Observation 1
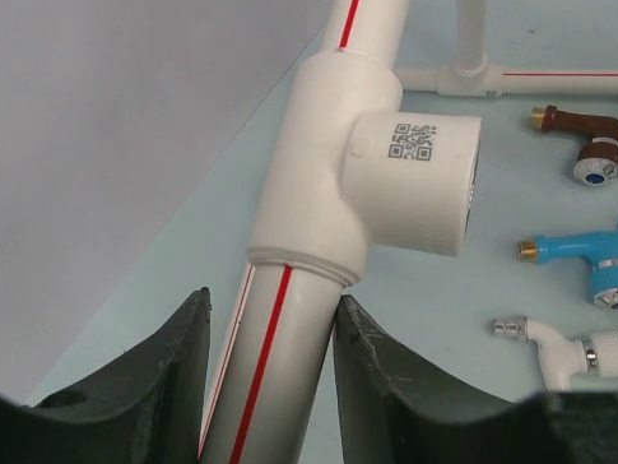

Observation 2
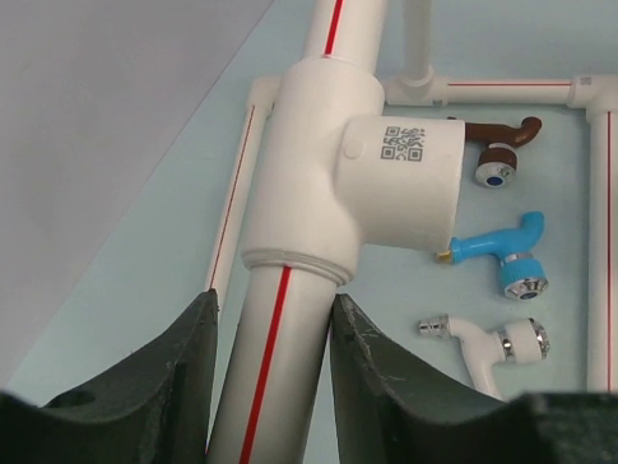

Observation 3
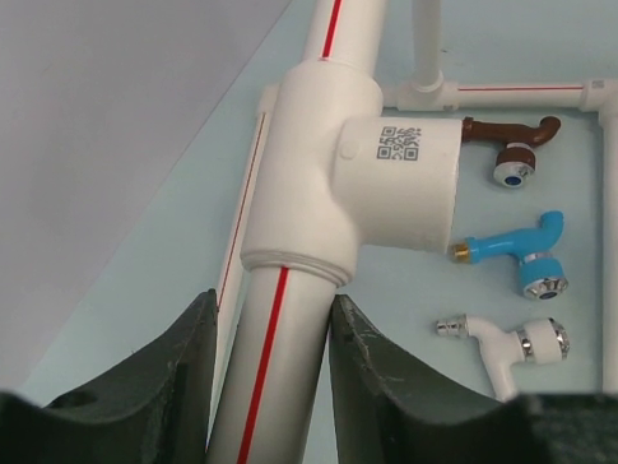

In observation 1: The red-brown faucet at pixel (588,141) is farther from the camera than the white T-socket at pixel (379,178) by 38.2 cm.
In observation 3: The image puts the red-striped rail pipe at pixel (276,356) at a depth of 12.4 cm.
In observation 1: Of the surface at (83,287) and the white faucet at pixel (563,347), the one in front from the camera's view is the white faucet at pixel (563,347).
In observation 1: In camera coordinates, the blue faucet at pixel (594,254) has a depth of 45.4 cm.
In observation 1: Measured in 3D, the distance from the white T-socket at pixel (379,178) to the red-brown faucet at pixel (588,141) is 46.8 cm.
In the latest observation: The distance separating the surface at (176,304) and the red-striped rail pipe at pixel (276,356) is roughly 47.6 cm.
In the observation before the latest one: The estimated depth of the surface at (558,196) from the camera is 51.3 cm.
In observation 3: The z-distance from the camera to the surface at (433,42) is 49.7 cm.
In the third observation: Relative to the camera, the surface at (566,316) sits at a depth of 47.2 cm.
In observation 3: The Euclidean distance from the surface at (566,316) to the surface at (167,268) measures 43.0 cm.
